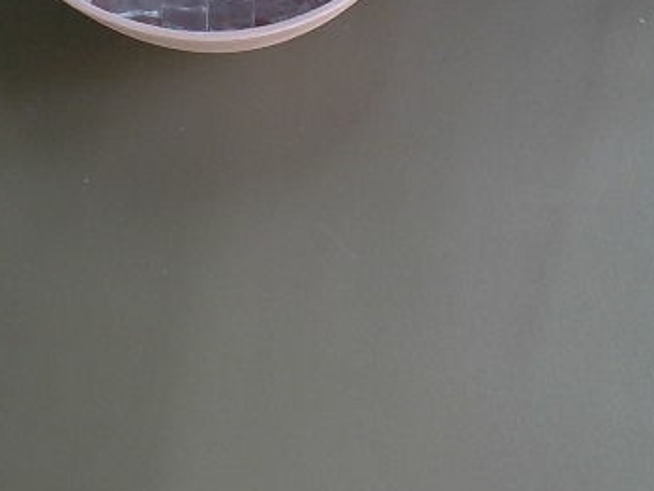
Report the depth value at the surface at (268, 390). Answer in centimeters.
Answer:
About 40.6 centimeters from the camera.
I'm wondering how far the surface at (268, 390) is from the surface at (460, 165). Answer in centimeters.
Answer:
14.2 centimeters or so.
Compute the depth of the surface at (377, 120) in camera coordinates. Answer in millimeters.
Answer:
Roughly 423 millimeters.
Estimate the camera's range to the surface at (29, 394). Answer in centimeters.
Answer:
39.9 centimeters or so.
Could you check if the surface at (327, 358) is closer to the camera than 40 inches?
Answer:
yes
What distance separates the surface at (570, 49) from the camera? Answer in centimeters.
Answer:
Its depth is about 43.2 centimeters.
